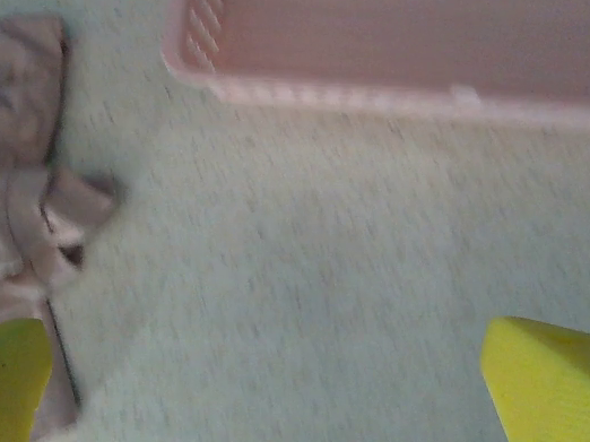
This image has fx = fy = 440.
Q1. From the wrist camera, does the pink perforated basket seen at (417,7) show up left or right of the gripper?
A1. It's right for the pink perforated basket seen at (417,7).

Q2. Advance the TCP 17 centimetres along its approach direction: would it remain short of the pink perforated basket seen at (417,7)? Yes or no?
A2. yes

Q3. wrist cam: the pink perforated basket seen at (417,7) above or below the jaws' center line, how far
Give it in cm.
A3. Target offset 4.2 centimetres up.

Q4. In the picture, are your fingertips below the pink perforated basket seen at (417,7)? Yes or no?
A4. Yes.

